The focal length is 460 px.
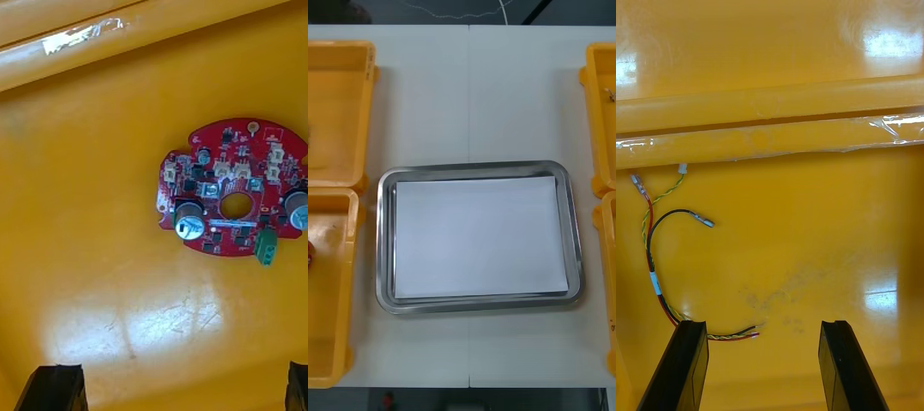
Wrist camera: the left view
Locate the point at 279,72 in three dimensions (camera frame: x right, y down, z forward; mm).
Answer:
(67, -71, 234)

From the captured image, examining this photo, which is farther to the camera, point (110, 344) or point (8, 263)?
point (110, 344)

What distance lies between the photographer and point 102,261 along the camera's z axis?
283mm

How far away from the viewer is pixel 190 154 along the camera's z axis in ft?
0.79

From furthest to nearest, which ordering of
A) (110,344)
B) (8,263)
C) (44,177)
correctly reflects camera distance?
(110,344)
(8,263)
(44,177)

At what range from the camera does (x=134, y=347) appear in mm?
311

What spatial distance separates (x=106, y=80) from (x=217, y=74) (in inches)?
2.31

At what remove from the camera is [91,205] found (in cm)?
26.7

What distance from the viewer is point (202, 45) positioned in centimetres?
22.8

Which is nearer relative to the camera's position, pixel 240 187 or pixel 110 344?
pixel 240 187

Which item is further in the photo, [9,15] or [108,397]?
[108,397]

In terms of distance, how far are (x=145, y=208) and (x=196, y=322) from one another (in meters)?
0.09

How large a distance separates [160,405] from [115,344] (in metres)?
0.06

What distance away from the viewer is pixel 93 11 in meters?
0.16

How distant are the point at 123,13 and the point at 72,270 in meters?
0.17

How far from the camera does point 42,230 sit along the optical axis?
0.901ft

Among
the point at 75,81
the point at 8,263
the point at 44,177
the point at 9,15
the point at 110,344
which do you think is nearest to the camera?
the point at 9,15

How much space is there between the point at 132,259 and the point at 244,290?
0.07m

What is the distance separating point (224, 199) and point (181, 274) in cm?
5.9

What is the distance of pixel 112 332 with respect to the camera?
0.31 meters

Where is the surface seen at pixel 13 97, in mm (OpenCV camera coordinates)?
(-74, -57, 241)

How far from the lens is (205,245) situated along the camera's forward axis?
272 millimetres

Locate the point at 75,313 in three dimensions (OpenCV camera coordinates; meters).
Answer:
(-0.049, 0.068, 0.299)
